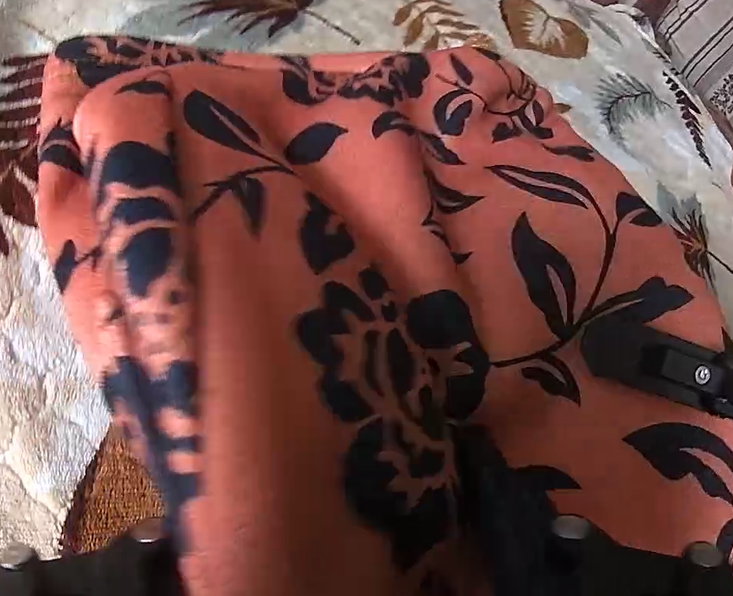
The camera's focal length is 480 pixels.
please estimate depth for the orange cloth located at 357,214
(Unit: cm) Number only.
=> 12.1
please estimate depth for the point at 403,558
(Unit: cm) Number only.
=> 8.1
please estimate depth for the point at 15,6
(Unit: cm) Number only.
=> 17.8
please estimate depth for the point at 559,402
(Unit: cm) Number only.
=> 12.4
